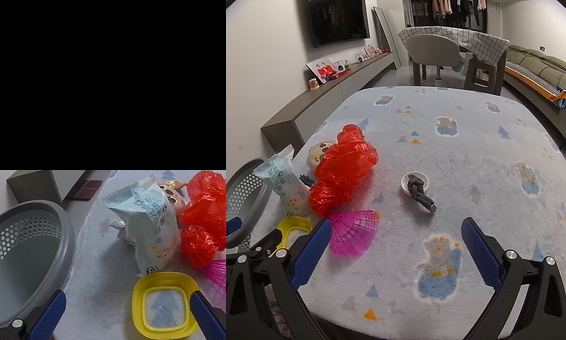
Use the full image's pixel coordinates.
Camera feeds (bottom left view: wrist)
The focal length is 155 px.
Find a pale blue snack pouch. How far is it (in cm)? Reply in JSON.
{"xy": [150, 225], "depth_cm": 13.4}
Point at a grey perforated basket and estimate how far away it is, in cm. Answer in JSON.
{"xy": [12, 261], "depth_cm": 31.1}
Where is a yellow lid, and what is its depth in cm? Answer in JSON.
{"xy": [164, 307], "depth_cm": 15.8}
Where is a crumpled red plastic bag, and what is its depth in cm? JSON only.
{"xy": [208, 215], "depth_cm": 16.4}
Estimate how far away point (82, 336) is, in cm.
14.0
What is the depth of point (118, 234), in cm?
19.4
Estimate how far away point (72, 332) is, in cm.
14.3
